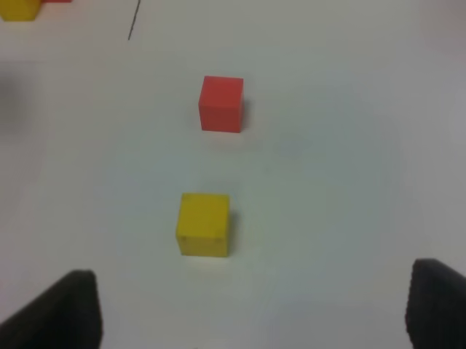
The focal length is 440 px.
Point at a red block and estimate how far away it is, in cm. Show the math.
Pixel: (222, 104)
Edges: (219, 131), (223, 77)
Apparent span = √((223 − 219)² + (131 − 77)²) = 54 px
True span ≈ 5.5 cm
Depth = focal length × true span ÷ apparent span = 440 × 5.5 ÷ 54 = 44.8 cm
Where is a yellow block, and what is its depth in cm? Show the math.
Pixel: (204, 225)
Edges: (201, 256), (204, 193)
Apparent span = √((204 − 201)² + (256 − 193)²) = 63 px
True span ≈ 5.5 cm
Depth = focal length × true span ÷ apparent span = 440 × 5.5 ÷ 63 = 38.4 cm
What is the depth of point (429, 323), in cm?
10.7
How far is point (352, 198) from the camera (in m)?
0.42
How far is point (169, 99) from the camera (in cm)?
50.2
